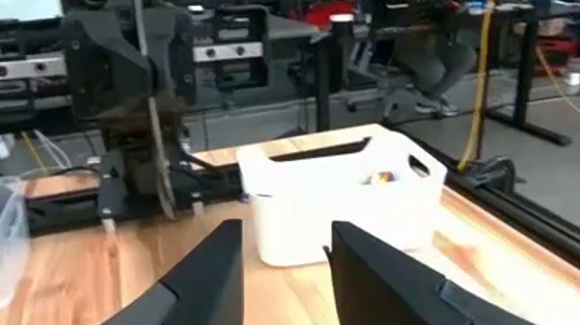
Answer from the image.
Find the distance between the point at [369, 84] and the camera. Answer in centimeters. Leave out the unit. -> 360.1
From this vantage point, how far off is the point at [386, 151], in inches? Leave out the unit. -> 23.0
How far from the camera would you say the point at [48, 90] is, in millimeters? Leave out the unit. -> 287
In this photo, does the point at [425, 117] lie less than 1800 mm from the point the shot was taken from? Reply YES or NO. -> NO
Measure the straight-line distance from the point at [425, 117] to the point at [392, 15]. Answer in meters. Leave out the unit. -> 1.309
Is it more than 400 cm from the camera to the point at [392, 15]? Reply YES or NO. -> NO
